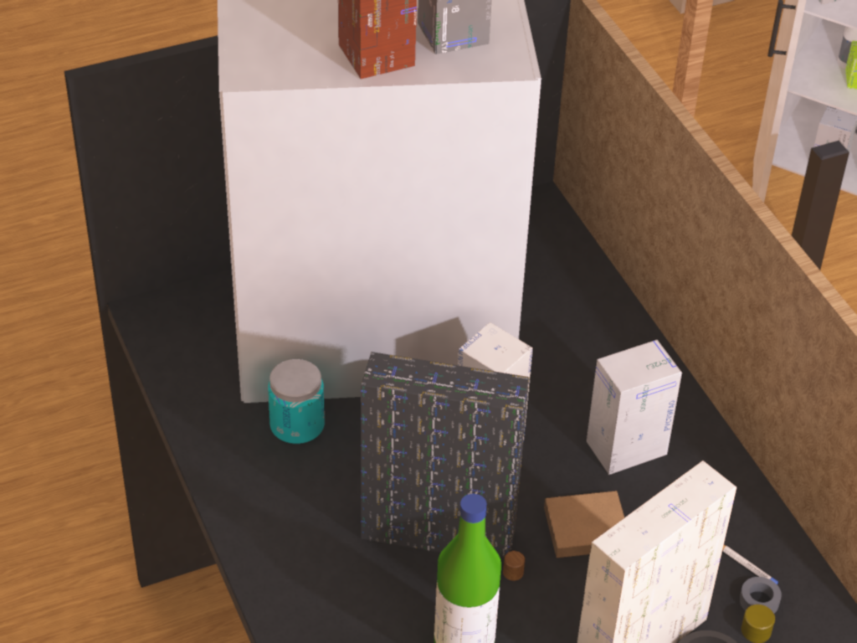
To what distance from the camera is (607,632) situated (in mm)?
2201

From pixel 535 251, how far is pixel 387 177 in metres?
0.566

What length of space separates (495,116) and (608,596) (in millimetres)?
608

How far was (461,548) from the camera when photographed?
216.2 cm

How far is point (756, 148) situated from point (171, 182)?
1830 mm

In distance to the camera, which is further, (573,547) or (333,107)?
(573,547)

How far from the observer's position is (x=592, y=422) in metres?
2.552

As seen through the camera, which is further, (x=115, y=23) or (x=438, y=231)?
(x=115, y=23)

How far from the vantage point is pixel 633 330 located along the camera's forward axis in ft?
9.017

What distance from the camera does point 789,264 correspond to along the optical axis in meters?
2.329

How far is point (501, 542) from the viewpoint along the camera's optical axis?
240.7 cm

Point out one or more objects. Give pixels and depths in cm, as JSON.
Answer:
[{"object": "box", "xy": [633, 406], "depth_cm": 246.2}, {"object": "jar", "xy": [296, 401], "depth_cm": 251.0}]

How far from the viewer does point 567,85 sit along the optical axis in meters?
2.824

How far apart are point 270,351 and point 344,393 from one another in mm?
140

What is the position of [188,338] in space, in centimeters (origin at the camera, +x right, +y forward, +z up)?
(-35.4, 271.3, -2.5)

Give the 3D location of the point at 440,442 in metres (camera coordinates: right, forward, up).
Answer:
(0.015, 2.290, -0.151)

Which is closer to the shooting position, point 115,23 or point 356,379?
point 356,379

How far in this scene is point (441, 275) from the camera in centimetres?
248.1
